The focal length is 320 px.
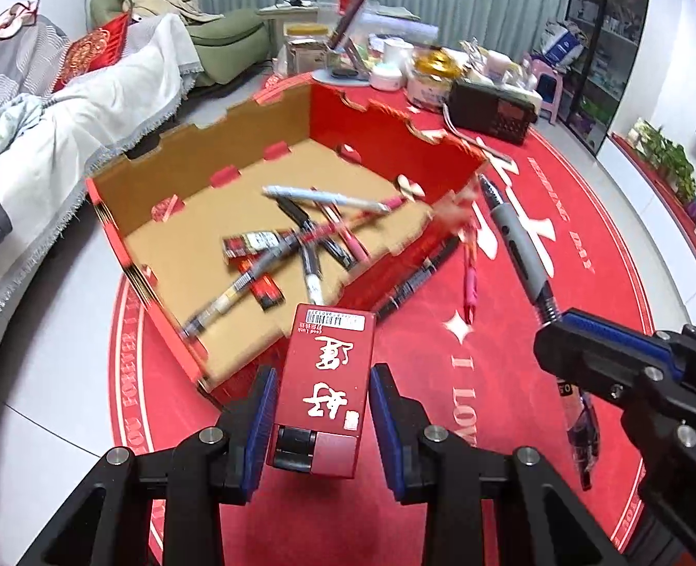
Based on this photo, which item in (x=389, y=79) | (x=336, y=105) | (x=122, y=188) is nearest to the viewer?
(x=122, y=188)

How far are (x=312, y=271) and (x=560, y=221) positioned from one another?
351mm

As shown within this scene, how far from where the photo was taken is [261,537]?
148 millimetres

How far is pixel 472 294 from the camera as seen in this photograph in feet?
0.857

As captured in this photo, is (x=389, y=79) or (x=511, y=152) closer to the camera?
(x=511, y=152)

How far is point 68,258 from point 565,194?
133.9 centimetres

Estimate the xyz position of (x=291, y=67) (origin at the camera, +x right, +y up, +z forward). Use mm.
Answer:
(-133, 556, 674)

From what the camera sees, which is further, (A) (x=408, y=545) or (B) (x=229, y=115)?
(B) (x=229, y=115)

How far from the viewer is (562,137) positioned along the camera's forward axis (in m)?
1.694

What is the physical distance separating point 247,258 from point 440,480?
227 mm

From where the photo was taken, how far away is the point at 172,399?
19.5cm

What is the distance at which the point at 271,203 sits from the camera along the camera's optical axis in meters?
0.320

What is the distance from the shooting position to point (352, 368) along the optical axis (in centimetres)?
11.7

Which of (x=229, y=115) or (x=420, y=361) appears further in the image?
(x=229, y=115)

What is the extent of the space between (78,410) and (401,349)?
2.582 ft

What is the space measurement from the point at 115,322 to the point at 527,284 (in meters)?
0.298

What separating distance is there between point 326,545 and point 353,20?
0.763 metres

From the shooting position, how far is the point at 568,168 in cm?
47.7

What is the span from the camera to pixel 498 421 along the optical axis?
0.675ft

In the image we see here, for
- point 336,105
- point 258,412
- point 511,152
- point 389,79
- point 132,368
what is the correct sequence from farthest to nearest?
point 389,79, point 511,152, point 336,105, point 132,368, point 258,412

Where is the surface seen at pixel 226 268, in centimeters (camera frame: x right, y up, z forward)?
(-10.7, 1.3, 26.6)

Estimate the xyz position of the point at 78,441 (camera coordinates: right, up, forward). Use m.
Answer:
(-0.627, -0.373, 0.474)

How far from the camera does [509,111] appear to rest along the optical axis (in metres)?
0.435
